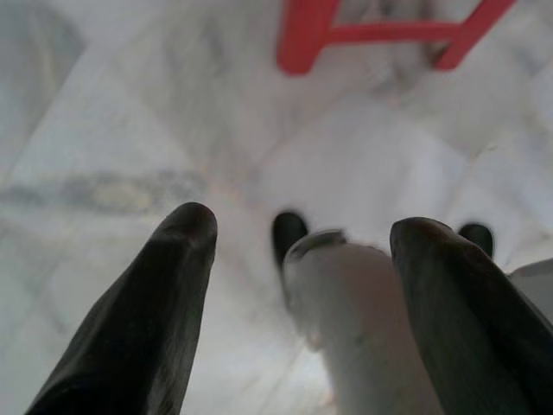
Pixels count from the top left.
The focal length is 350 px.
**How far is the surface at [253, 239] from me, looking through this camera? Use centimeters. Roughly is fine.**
approx. 64 centimeters

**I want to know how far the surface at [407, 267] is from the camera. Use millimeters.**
approx. 91 millimeters

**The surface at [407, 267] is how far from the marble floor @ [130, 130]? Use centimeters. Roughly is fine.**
approx. 64 centimeters

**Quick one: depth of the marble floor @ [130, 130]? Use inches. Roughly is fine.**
approx. 25 inches

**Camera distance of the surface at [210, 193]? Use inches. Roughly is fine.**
approx. 25 inches

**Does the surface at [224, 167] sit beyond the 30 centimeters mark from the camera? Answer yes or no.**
yes

